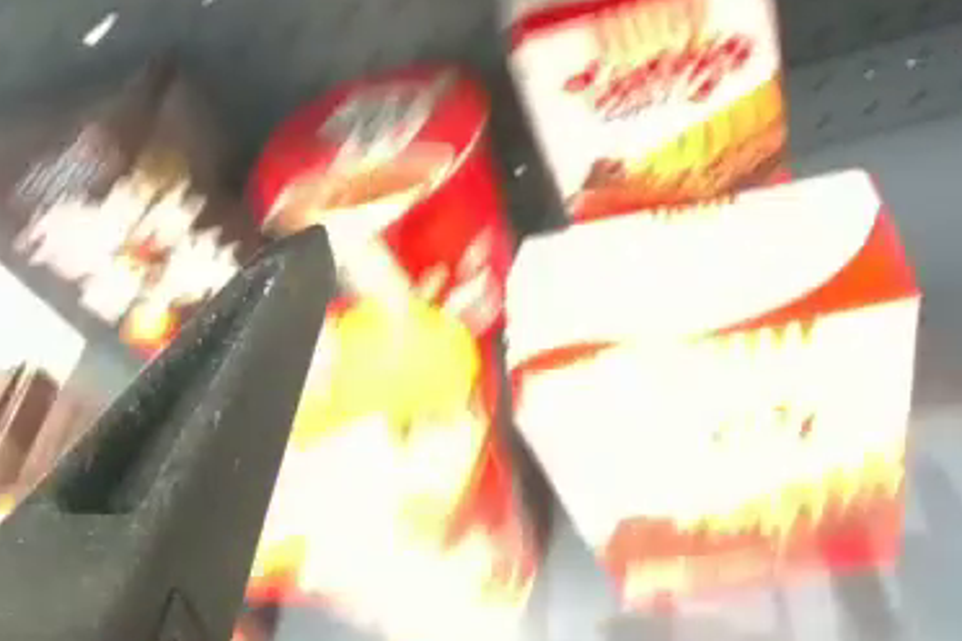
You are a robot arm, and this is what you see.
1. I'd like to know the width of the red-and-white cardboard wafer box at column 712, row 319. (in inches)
3.9
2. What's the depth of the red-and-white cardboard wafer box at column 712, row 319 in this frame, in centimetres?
20.4
